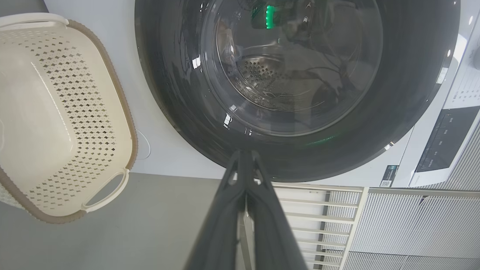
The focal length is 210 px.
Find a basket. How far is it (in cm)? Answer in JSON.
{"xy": [55, 145], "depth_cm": 41.4}
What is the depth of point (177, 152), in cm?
49.7
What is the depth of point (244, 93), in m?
0.407
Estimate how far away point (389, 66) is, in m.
0.309
